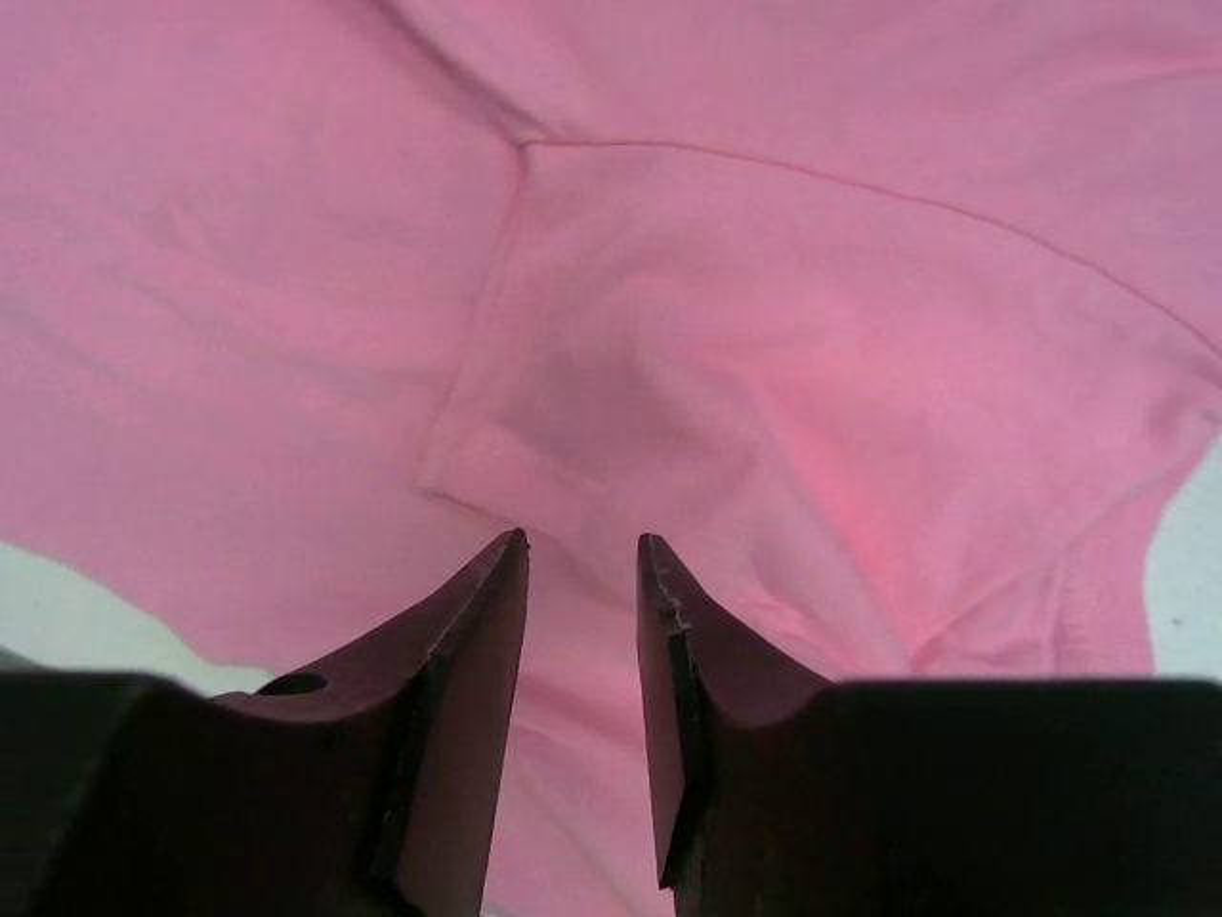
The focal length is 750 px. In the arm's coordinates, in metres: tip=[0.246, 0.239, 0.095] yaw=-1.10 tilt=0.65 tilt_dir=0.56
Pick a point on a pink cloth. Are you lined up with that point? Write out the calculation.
Pink cloth: at (829, 295)
Where the gripper would land if it went straight down: (610, 462)
Gap right in the image ≈ 0.061 m
Gap up in the image ≈ 0.050 m
Image right, in the arm's axes = (cos(yaw), sin(yaw)) = (cos(-1.10), sin(-1.10)) = (0.454, -0.891)
Image up, in the arm's axes = (-sin(yaw), cos(yaw)) = (0.891, 0.454)
Move = gap right * image right + gap up * image up = 0.061 * (0.454, -0.891) + 0.050 * (0.891, 0.454) = (0.072, -0.032) m
New position = tip + move = (0.246, 0.239) + (0.072, -0.032) = (0.318, 0.207) m
Distance to move = sqrt(0.072^2 + (-0.032)^2) = 0.079 m
Lined up (within 0.02 m)? 0.079 >= 0.02, so no
